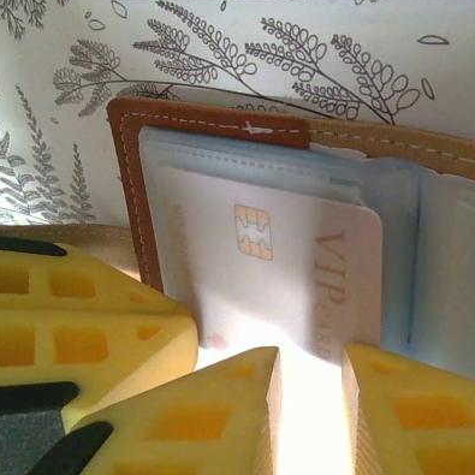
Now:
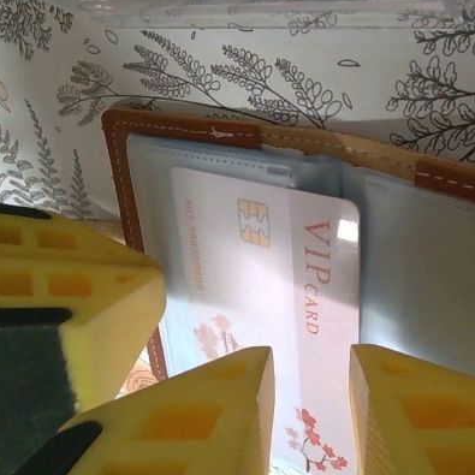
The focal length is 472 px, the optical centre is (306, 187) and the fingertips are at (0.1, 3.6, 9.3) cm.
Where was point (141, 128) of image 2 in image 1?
[156, 120]
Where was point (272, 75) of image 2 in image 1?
[326, 55]
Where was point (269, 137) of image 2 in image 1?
[320, 134]
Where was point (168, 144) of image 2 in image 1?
[191, 142]
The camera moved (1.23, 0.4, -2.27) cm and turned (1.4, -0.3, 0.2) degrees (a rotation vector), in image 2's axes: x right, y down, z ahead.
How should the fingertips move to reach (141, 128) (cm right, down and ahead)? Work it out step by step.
Match in image 1: (156, 120)
Lens distortion: small
Without the rotation = (156, 120) rotated by (-1.4, 0.3, -0.2) degrees = (159, 132)
Shift in x = 159 - 141 = 18 px
Pixels from centre = 159 - 306 = -147 px
Depth = (focal length * move right - pixels from centre * move ahead) / shift = (472 * 1.23 - (-147) * (-2.27)) / 18 = (580.56 - 333.69) / 18 = 246.87 / 18 = 13.7 cm
Right of the camera = (x - centre x) * depth / focal length = (141 - 306) * 13.7 / 472 = -4.8 cm
Down from the camera = (y - centre y) * depth / focal length = (128 - 187) * 13.7 / 472 = -1.7 cm
Offset = (right, down, depth) - fingertips = (-4.8, -1.7, 13.7) - (0.1, 3.6, 9.3) = (-4.9, -5.3, 4.4) cm
Between the fingers? no
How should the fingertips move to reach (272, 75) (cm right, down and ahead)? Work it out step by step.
Match in image 1: (326, 55)
Lens distortion: small
Without the rotation = (326, 55) rotated by (-1.4, 0.3, -0.2) degrees = (328, 67)
Shift in x = 328 - 272 = 56 px
Pixels from centre = 328 - 306 = 22 px
Depth = (focal length * move right - pixels from centre * move ahead) / shift = (472 * 1.23 - 22 * (-2.27)) / 56 = (580.56 - (-49.94)) / 56 = 630.5 / 56 = 11.3 cm
Right of the camera = (x - centre x) * depth / focal length = (272 - 306) * 11.3 / 472 = -0.8 cm
Down from the camera = (y - centre y) * depth / focal length = (75 - 187) * 11.3 / 472 = -2.7 cm
Offset = (right, down, depth) - fingertips = (-0.8, -2.7, 11.3) - (0.1, 3.6, 9.3) = (-0.9, -6.3, 2.0) cm
Between the fingers? no
